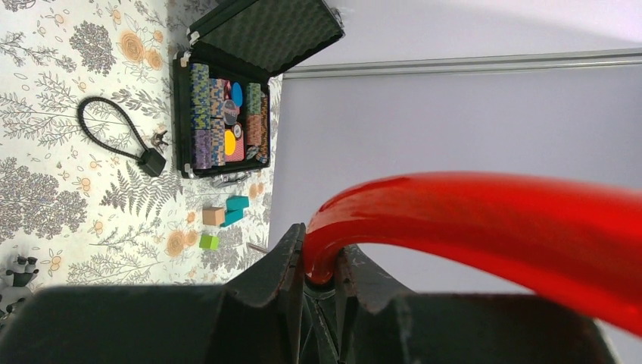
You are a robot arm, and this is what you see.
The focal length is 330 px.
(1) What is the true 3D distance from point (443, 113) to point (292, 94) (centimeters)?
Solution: Approximately 43.3 centimeters.
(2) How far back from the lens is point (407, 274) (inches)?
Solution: 33.2 inches or so.
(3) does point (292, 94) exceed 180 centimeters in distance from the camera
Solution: no
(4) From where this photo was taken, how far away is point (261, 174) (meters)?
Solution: The depth is 0.858 meters.
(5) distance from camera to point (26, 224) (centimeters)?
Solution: It's 34.4 centimeters away.
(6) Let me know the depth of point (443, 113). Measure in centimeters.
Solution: Its depth is about 85.2 centimeters.
